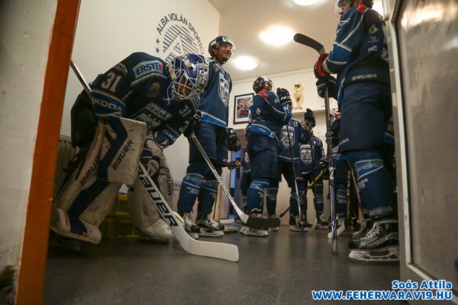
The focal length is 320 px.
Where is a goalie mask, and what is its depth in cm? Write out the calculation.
Position in the image: (188, 76)
Edges: (186, 99), (191, 54)
Size in the image = √((191 − 186)² + (99 − 54)²) = 45 px
Actual size ≈ 29.2 cm
Distance = focal length × actual size ÷ size in the image = 320 × 29.2 ÷ 45 = 207.6 cm
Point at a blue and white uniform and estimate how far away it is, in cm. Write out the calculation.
Position in the image: (364, 101)
Edges: (355, 6), (373, 216)
Size in the image = √((373 − 355)² + (216 − 6)²) = 211 px
Actual size ≈ 132.2 cm
Distance = focal length × actual size ÷ size in the image = 320 × 132.2 ÷ 211 = 200.5 cm
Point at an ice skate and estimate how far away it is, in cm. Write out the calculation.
Position in the image: (378, 243)
Edges: (356, 259), (397, 229)
Size in the image = √((397 − 356)² + (259 − 229)²) = 51 px
Actual size ≈ 28.7 cm
Distance = focal length × actual size ÷ size in the image = 320 × 28.7 ÷ 51 = 180.1 cm
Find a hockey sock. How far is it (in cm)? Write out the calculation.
Position in the image: (372, 182)
Edges: (362, 152), (384, 215)
Size in the image = √((384 − 362)² + (215 − 152)²) = 67 px
Actual size ≈ 39.2 cm
Distance = focal length × actual size ÷ size in the image = 320 × 39.2 ÷ 67 = 187.2 cm
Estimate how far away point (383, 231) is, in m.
1.79
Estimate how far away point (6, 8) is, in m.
0.93
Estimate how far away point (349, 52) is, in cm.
207.0
